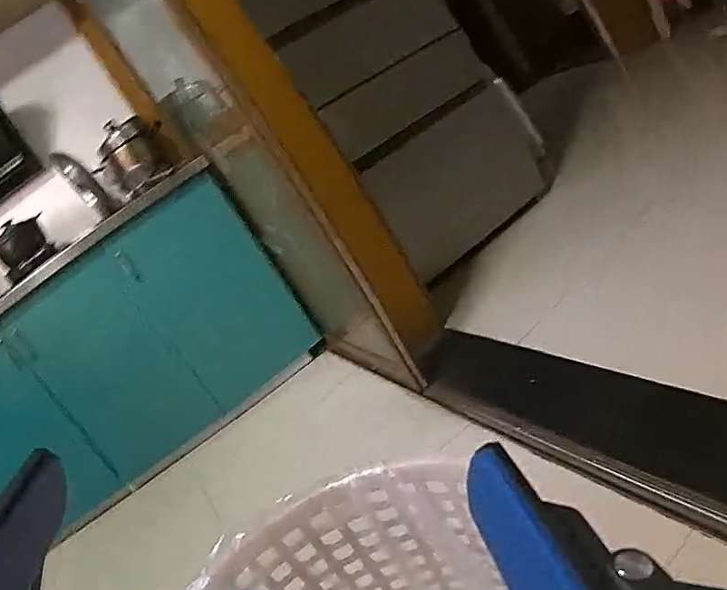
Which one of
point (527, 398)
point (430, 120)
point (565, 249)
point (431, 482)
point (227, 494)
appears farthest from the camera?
point (430, 120)

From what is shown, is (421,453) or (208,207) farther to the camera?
(208,207)

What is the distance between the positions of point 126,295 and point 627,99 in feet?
8.46

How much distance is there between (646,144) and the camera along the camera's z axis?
1.95 metres

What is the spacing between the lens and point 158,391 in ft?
5.61

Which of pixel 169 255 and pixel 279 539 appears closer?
pixel 279 539

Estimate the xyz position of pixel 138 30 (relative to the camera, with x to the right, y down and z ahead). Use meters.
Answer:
(-0.664, -0.827, 1.481)

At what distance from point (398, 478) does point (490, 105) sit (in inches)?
72.82

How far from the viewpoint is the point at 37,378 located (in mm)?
1536

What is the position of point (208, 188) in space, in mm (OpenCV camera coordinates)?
(-493, -346, 1734)

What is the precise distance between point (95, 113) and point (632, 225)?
79.07 inches

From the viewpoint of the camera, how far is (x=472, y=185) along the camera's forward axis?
1952 millimetres

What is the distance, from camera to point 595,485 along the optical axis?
84.5 centimetres

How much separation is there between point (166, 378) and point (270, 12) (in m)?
1.24

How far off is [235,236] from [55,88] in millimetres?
1061

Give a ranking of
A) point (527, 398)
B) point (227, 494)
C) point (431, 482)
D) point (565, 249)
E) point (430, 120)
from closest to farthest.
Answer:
1. point (431, 482)
2. point (527, 398)
3. point (227, 494)
4. point (565, 249)
5. point (430, 120)

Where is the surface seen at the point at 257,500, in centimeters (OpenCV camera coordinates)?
(-25.7, 52.4, 133.3)

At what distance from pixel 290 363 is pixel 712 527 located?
148.3 cm

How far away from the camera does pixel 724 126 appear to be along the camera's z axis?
5.489 feet

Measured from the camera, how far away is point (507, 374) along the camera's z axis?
1.25 m

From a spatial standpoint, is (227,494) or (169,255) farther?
(169,255)

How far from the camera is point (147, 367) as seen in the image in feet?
5.54

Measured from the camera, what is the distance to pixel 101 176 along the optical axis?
1.93 meters
